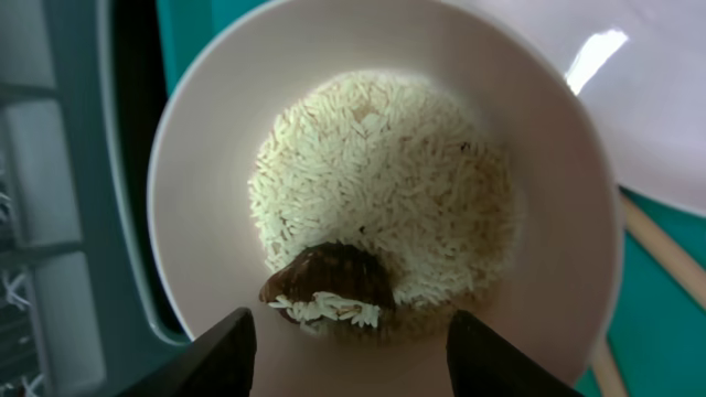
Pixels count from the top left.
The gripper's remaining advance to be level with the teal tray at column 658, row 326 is twelve millimetres.
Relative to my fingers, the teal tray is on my right.
